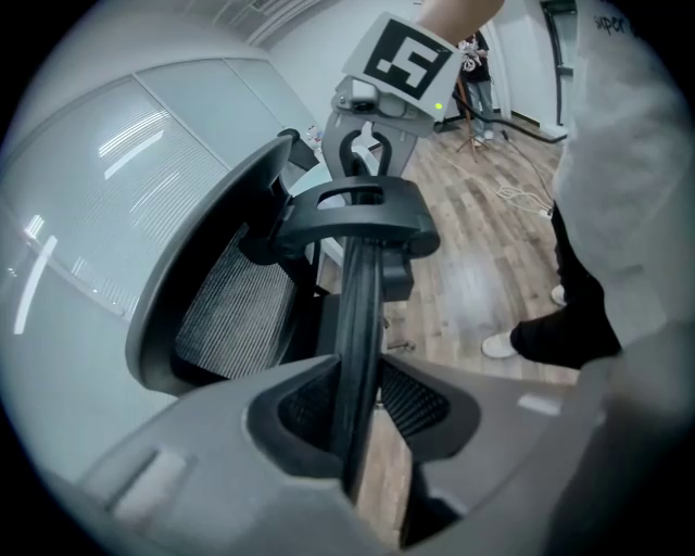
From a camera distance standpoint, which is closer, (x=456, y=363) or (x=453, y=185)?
(x=456, y=363)

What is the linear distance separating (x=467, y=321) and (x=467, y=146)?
229.7 cm

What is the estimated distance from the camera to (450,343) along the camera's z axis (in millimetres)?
850

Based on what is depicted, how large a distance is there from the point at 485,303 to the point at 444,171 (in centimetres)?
157.4

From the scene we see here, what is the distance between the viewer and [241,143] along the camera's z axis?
3.308 feet

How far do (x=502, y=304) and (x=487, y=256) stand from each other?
1.168ft

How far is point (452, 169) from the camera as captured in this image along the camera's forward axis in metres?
1.488

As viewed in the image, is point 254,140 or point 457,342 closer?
point 457,342

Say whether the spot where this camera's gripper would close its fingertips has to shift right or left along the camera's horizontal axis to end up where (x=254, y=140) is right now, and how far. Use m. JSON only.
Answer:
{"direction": "left", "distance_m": 0.898}

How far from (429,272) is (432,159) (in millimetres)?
1722

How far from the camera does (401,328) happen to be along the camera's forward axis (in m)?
1.045

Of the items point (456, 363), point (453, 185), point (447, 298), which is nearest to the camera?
point (456, 363)

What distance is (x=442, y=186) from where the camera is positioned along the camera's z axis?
1456mm

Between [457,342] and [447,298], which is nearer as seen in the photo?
[457,342]

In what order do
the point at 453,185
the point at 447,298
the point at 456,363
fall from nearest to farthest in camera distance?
the point at 456,363
the point at 447,298
the point at 453,185

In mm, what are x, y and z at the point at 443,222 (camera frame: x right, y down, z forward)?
(801, -478, 1269)

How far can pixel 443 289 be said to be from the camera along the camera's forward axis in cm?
102.6

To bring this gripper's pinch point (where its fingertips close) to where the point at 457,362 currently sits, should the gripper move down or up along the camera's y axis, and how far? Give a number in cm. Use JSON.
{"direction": "down", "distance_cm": 43.3}

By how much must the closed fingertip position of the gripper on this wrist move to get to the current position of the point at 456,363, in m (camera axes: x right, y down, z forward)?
(0.595, 0.438, 0.667)

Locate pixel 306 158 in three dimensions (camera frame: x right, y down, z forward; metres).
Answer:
(-0.488, -1.324, 1.550)

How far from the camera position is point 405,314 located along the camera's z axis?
1.080 metres

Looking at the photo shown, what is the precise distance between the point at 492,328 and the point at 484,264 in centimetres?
43.8

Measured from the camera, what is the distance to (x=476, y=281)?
3.044ft

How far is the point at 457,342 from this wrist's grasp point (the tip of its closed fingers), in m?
1.008

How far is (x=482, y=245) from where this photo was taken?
99.8 centimetres

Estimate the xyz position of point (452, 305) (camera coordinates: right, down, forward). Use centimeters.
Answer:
(65.1, 18.4, 94.9)

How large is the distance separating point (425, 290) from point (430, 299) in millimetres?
76
